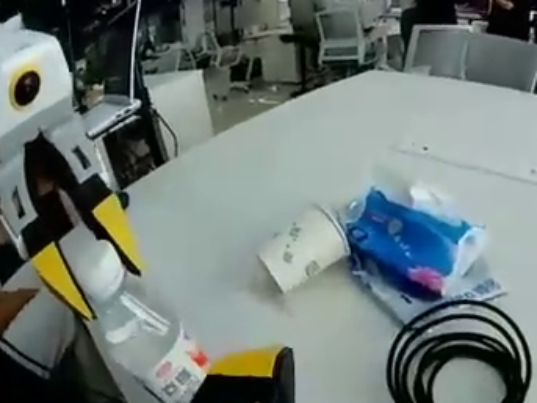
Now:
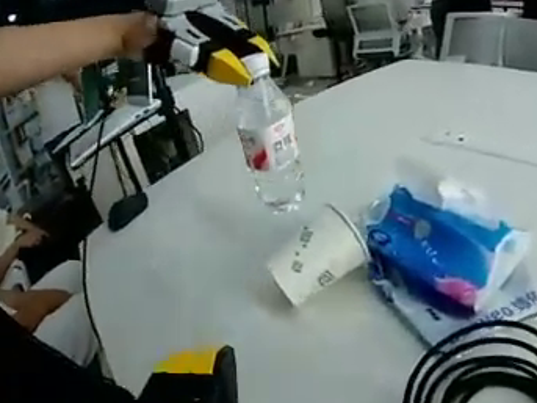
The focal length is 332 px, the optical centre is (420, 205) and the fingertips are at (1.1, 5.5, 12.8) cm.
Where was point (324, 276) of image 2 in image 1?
[311, 267]
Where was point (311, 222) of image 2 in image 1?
[299, 219]
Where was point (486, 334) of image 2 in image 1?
[453, 312]
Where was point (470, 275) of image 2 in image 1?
[437, 265]
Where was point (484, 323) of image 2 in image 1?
[451, 303]
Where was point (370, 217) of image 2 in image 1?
[348, 216]
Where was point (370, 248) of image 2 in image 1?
[349, 243]
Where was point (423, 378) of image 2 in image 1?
[401, 350]
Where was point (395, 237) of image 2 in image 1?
[371, 234]
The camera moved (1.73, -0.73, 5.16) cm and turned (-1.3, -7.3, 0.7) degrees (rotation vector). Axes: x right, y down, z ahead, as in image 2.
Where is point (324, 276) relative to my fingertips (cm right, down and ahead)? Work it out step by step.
Same point in image 1: (311, 267)
Lens distortion: small
Corrected for the turn = (311, 267) rotated by (1.3, 7.3, -0.7) degrees = (357, 258)
Shift in x = 357 − 324 = 33 px
Pixels from centre = 357 − 420 = -63 px
Depth = (focal length × move right − pixels from centre × move ahead) / shift = (332 × 1.73 − (-63) × 5.16) / 33 = (574.36 − (-325.08)) / 33 = 899.44 / 33 = 27.3 cm
Right of the camera ≈ -8.3 cm
Down from the camera ≈ 6.2 cm
Offset = (right, down, depth) − fingertips = (-8.3, 6.2, 27.3) − (1.1, 5.5, 12.8) = (-9.4, 0.7, 14.5) cm
Between the fingers? no
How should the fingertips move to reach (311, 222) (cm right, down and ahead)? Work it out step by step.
Same point in image 1: (299, 219)
Lens distortion: small
Corrected for the turn = (299, 219) rotated by (1.3, 7.3, -0.7) degrees = (345, 212)
Shift in x = 345 − 311 = 34 px
Pixels from centre = 345 − 420 = -75 px
Depth = (focal length × move right − pixels from centre × move ahead) / shift = (332 × 1.73 − (-75) × 5.16) / 34 = (574.36 − (-387)) / 34 = 961.36 / 34 = 28.3 cm
Right of the camera ≈ -9.7 cm
Down from the camera ≈ 1.5 cm
Offset = (right, down, depth) − fingertips = (-9.7, 1.5, 28.3) − (1.1, 5.5, 12.8) = (-10.8, -4.0, 15.5) cm
Between the fingers? no
